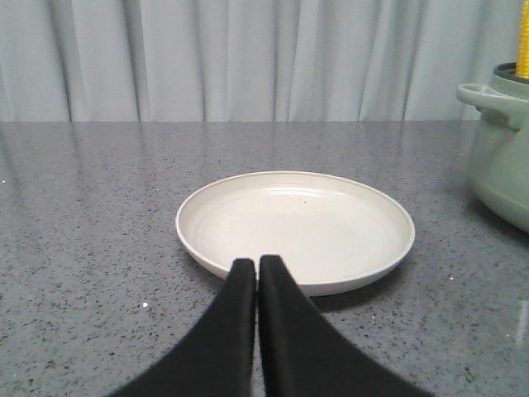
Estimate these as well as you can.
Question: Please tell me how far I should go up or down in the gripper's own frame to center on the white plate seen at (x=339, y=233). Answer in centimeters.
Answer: Down: 10.3cm

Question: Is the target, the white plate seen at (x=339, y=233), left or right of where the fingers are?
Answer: Right

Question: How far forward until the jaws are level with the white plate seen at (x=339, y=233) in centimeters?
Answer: 21.7cm

